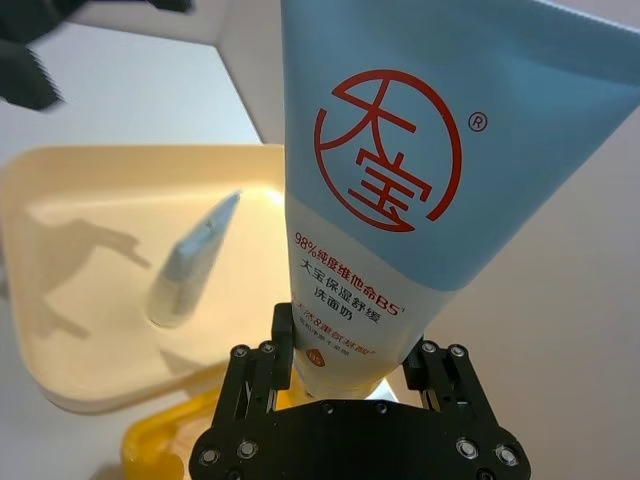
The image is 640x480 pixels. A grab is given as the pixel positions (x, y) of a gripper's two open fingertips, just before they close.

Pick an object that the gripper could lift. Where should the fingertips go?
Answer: [[190, 220], [220, 258]]

